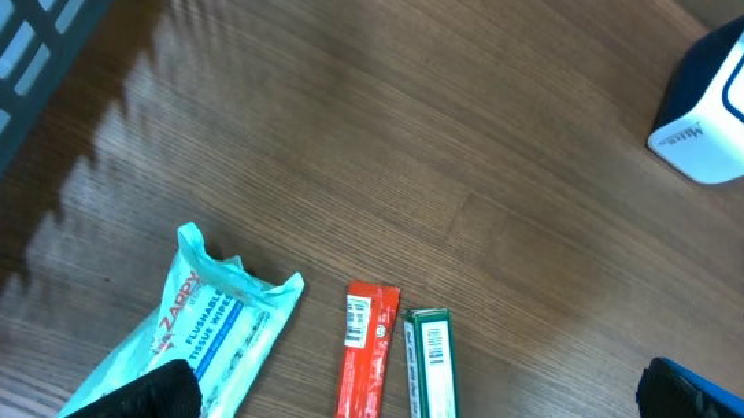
In which direction and by how much should the end effector translate sideways to align with the scanner seen at column 743, row 96? 25.6 cm to the right
What is the depth gap between the gripper fingertips and the tissue pack seen at column 202, row 350, along the approach direction only? ~11.4 cm
Quick one: lateral offset from the jaws to the tissue pack seen at column 202, row 350? 11.8 cm to the left
